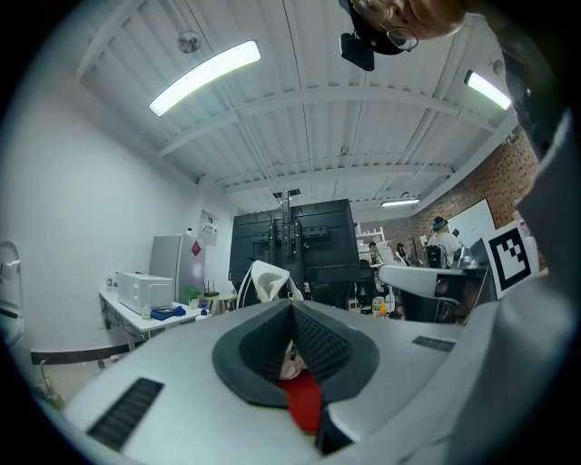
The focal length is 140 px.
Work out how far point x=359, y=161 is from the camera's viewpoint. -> 242.0 centimeters
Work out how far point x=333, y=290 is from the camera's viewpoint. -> 157.1 centimeters
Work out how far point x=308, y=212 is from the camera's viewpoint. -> 125.7 centimeters
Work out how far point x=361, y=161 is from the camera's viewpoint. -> 241.1 centimeters
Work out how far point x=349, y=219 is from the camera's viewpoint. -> 114.4 centimeters
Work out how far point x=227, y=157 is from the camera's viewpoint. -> 214.4 centimeters
